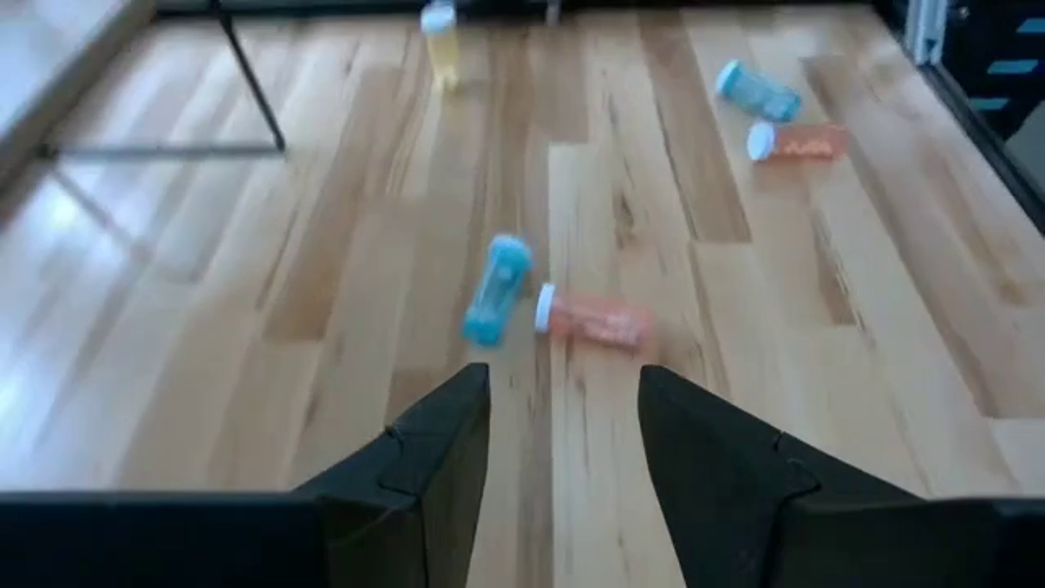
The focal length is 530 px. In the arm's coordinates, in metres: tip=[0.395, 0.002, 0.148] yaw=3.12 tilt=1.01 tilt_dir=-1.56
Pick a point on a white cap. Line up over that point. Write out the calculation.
White cap: pixel (546, 307)
Spot straight below the gripper: (566, 560)
Error right in the image ≈ -0.006 m
Error up in the image ≈ 0.122 m
Image right, in the arm's axes = (cos(yaw), sin(yaw)) = (cos(3.12), sin(3.12)) = (-1.000, 0.022)
Image up, in the arm's axes = (-sin(yaw), cos(yaw)) = (-0.022, -1.000)
Move = error right * image right + error up * image up = -0.006 * (-1.000, 0.022) + 0.122 * (-0.022, -1.000) = (0.003, -0.122) m
Target = tip + move = (0.395, 0.002) + (0.003, -0.122) = (0.398, -0.120) m
Length of the move = sqrt(0.003^2 + (-0.122)^2) = 0.122 m
Already lined up (within 0.02 m)? 0.122 >= 0.02, so no
